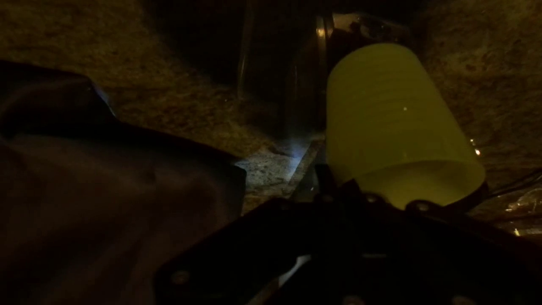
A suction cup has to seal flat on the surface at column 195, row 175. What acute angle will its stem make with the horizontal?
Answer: 48°
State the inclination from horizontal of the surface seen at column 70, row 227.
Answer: 62°
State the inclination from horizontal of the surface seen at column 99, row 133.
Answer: 72°
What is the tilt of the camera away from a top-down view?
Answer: 50°
